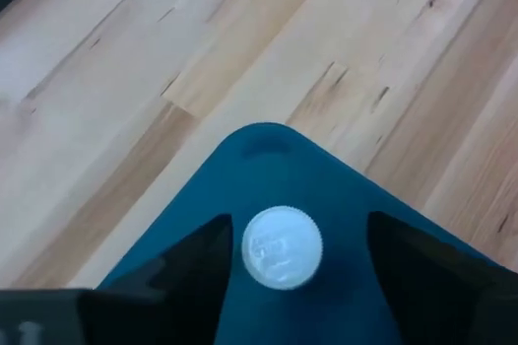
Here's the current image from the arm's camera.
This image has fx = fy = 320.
(1) how far is the hand from the white-capped medicine bottle at <282, 247> at the finger tips
Solution: approx. 0.012 metres
(2) How much up or down, in end-effector terms, separates the jaws' aim from the blue bin at <276, 159>?
Solution: up by 0.019 metres
(3) how much do we shift the wrist sideways to center the fingers on the blue bin at <276, 159>
Solution: left by 0.007 metres
(4) How far does the hand have to reach forward to get level with the blue bin at <276, 159>?
Solution: approx. 0.016 metres
